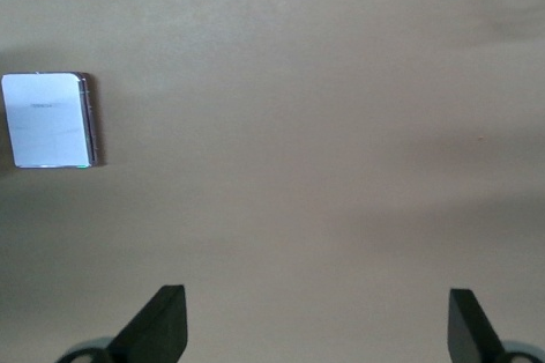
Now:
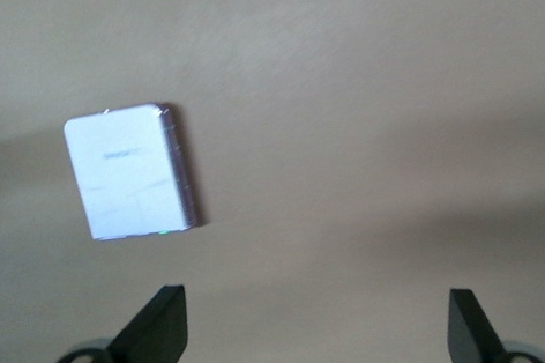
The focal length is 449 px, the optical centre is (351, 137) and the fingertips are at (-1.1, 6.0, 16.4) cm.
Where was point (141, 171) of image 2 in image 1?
[59, 120]
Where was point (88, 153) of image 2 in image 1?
[19, 101]
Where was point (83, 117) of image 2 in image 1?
[18, 74]
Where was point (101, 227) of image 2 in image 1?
[22, 157]
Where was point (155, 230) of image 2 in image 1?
[64, 165]
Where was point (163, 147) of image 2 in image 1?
[79, 105]
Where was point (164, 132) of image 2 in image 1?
[81, 94]
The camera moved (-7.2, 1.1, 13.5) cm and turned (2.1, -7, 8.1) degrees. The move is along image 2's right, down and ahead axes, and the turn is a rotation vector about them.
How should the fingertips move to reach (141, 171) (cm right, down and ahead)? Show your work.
Same point in image 1: (59, 120)
Lens distortion: small
Corrected for the turn = (59, 120) rotated by (-2.1, 7, -8.1) degrees = (133, 172)
Shift in x = 133 - 141 = -8 px, too small to triangulate
Estimated depth ≈ 29.1 cm
Right of the camera = (x - centre x) × depth / focal length = (141 - 351) × 29.1 / 449 = -13.6 cm
Down from the camera = (y - centre y) × depth / focal length = (171 - 137) × 29.1 / 449 = 2.2 cm
Offset = (right, down, depth) - fingertips = (-13.6, 2.2, 29.1) - (-1.1, 6.0, 16.4) = (-12.5, -3.8, 12.7) cm
Between the fingers? no
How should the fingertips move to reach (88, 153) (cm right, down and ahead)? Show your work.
Same point in image 1: (19, 101)
Lens distortion: small
Corrected for the turn = (19, 101) rotated by (-2.1, 7, -8.1) degrees = (97, 159)
Shift in x = 97 - 88 = 9 px, too small to triangulate
Estimated depth ≈ 29.7 cm
Right of the camera ≈ -17.6 cm
Down from the camera ≈ 1.1 cm
Offset = (right, down, depth) - fingertips = (-17.6, 1.1, 29.7) - (-1.1, 6.0, 16.4) = (-16.5, -4.9, 13.3) cm
Between the fingers? no
